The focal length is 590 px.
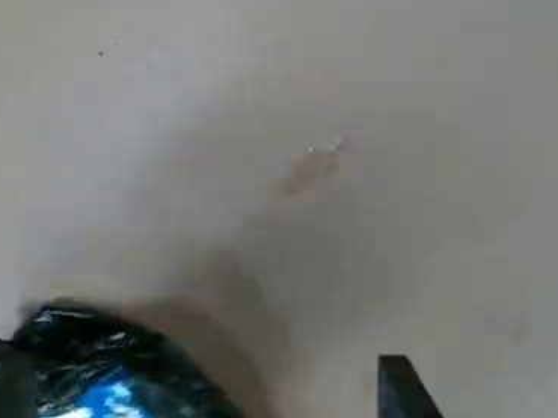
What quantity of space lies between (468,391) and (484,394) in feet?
0.042

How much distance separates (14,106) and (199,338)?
0.913 feet

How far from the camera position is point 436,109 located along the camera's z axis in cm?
41.1

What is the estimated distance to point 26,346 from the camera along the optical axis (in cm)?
57.7

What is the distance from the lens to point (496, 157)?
16.35 inches

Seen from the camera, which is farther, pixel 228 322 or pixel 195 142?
pixel 228 322

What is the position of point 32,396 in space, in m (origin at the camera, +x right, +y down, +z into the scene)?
(-0.060, 0.045, 0.143)

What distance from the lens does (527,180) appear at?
1.369ft

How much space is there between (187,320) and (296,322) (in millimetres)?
109

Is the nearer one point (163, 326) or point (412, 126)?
point (412, 126)

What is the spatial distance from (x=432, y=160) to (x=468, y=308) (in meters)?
0.127

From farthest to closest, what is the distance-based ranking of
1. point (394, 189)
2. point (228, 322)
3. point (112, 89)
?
1. point (228, 322)
2. point (112, 89)
3. point (394, 189)

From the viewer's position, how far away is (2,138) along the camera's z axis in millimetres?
532

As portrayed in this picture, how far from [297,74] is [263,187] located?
0.100 metres

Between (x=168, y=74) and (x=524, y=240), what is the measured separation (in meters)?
0.297

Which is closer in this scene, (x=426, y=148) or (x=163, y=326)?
(x=426, y=148)

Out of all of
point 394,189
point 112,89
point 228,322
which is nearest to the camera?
point 394,189

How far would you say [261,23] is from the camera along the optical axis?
41.7cm

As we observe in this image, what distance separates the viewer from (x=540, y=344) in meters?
0.472

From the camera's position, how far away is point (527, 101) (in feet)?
1.291

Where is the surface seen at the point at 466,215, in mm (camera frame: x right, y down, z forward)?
(138, 4, 441)

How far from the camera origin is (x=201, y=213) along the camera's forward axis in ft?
1.658

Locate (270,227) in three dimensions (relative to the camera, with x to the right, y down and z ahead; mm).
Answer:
(-8, 14, 492)
